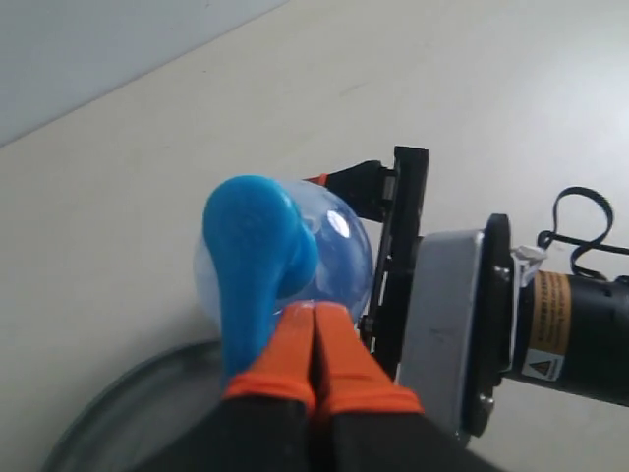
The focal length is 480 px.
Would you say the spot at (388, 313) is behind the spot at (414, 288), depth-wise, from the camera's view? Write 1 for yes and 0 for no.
1

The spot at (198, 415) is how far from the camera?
Roughly 0.347 m.

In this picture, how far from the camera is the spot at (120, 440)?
Roughly 0.332 m.

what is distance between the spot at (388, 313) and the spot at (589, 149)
Roughly 0.394 m.

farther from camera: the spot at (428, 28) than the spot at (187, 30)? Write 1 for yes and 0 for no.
1

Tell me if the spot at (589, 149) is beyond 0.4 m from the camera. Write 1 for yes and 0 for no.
1

